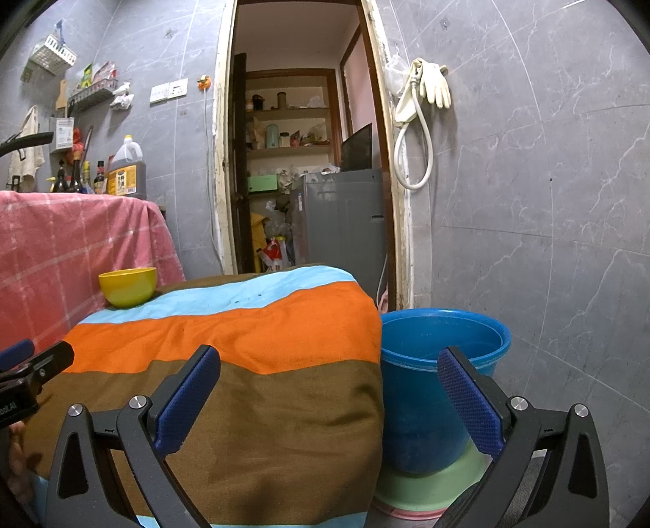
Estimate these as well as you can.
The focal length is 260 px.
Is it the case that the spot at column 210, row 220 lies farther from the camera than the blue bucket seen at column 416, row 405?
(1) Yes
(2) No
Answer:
(1) Yes
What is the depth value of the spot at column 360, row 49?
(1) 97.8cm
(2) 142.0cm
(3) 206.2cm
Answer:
(2) 142.0cm
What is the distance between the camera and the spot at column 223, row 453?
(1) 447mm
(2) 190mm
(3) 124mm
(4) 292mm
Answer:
(3) 124mm
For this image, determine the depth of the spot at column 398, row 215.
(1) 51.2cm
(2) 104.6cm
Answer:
(2) 104.6cm
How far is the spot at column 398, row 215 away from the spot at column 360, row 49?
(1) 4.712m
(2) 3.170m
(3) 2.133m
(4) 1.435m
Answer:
(4) 1.435m
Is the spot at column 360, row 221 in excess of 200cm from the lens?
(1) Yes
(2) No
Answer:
(2) No
